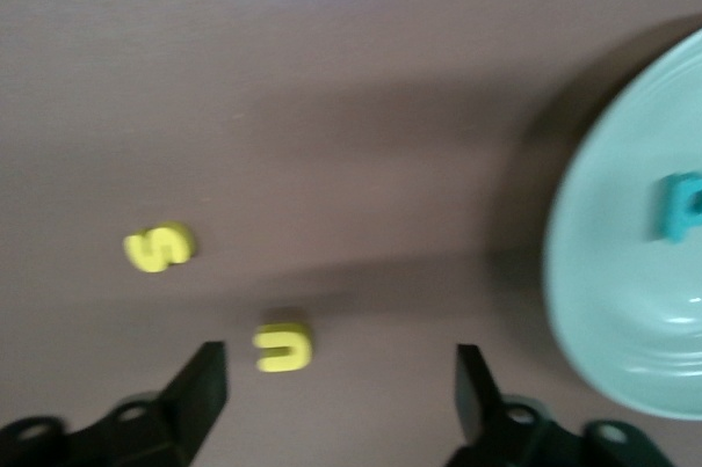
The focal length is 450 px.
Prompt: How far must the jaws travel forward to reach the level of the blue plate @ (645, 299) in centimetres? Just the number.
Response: 5.6

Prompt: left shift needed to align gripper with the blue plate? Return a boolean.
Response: False

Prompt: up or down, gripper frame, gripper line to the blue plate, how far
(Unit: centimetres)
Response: 0.2 up

